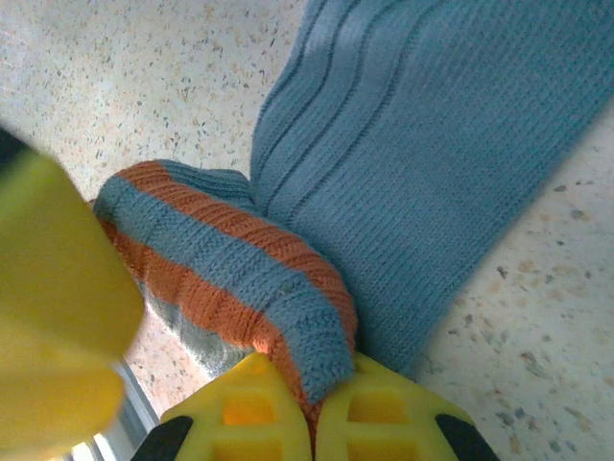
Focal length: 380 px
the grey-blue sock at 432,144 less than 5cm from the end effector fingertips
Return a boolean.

false

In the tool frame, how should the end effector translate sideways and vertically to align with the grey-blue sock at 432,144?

right by 3.0cm, up by 5.0cm

